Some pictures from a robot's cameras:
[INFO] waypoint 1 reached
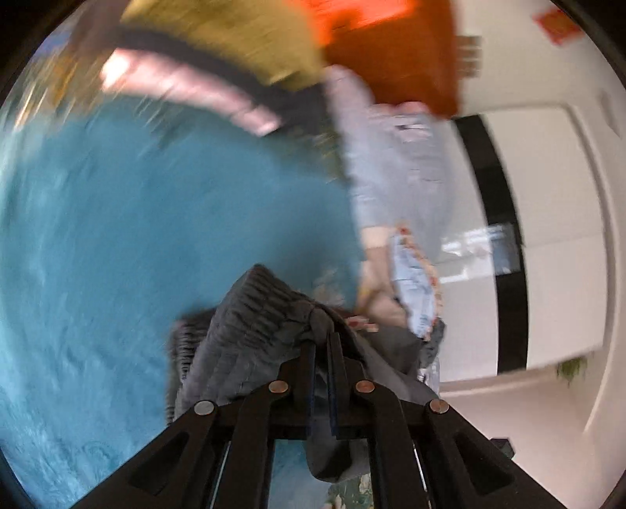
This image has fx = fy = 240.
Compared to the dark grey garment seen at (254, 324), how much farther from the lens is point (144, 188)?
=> About 50 millimetres.
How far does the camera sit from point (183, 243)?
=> About 209 millimetres.
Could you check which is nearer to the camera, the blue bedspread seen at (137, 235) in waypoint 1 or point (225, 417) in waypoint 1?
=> Point (225, 417) in waypoint 1.
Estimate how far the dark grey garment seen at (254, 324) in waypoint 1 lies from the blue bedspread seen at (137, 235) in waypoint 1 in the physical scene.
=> About 143 millimetres.
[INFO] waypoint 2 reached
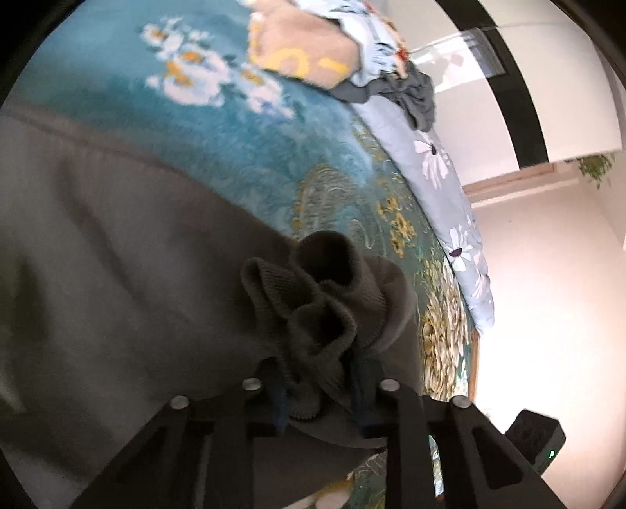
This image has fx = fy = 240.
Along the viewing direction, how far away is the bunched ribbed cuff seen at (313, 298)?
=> About 109 millimetres.
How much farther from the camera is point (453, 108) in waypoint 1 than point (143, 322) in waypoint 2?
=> 990 millimetres.
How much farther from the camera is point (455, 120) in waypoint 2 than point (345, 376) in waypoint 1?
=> 1092 millimetres.
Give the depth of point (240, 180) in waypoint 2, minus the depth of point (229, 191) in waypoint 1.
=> -103 millimetres.
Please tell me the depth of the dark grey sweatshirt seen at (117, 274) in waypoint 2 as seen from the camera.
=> About 84 millimetres.
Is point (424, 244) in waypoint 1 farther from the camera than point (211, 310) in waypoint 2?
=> Yes.
